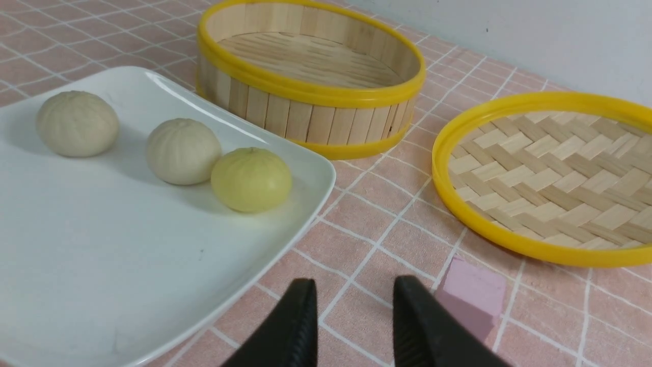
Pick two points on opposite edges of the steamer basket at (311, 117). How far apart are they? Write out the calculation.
Real size ≈ 21.9 cm
Edge pixels: (201, 21), (412, 115)
Apparent size = √((412 - 201)² + (115 - 21)²) = 231 px
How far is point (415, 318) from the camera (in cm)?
9.2
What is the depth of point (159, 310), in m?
0.26
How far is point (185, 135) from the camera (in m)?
0.33
